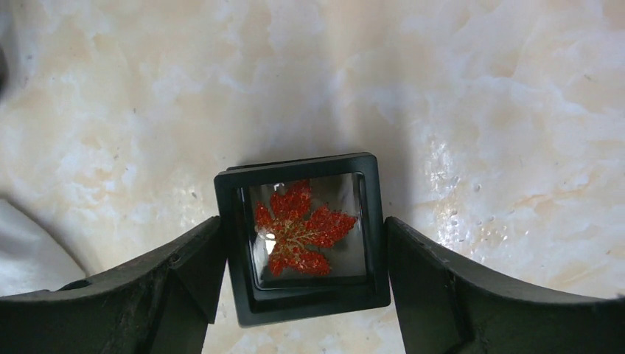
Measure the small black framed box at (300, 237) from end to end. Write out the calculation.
Real size ≈ 6.7 cm
Edge pixels: (228, 248), (382, 226)
Apparent size = √((382 - 228)² + (248 - 226)²) = 156 px
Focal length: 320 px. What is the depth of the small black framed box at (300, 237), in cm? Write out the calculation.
Depth = focal length × real size / apparent size = 320 × 6.7 / 156 = 13.7 cm
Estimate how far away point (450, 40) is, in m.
0.142
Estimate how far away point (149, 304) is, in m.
0.078
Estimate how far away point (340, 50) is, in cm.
14.9
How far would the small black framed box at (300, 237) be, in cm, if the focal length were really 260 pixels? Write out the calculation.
Depth = focal length × real size / apparent size = 260 × 6.7 / 156 = 11.2 cm
